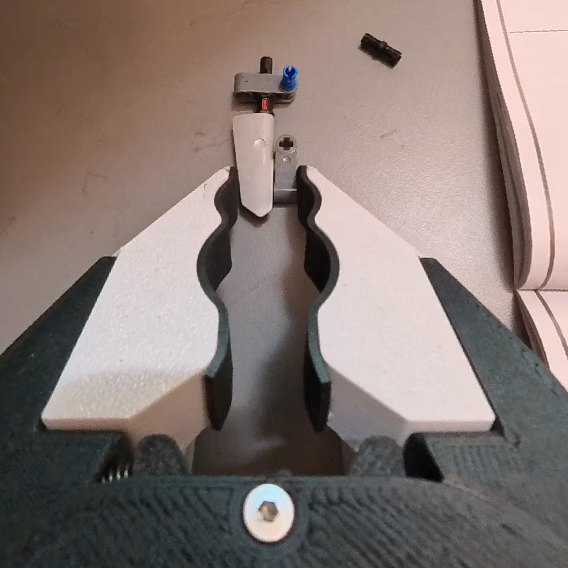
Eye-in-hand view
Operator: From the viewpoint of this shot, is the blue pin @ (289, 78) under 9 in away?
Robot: yes
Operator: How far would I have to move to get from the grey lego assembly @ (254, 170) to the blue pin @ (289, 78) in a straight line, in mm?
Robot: 35 mm
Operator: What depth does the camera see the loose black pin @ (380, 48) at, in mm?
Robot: 150 mm
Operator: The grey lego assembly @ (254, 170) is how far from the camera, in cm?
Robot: 14.6 cm
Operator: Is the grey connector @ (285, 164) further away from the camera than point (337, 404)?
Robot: yes
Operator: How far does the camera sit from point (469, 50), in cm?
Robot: 15.2 cm
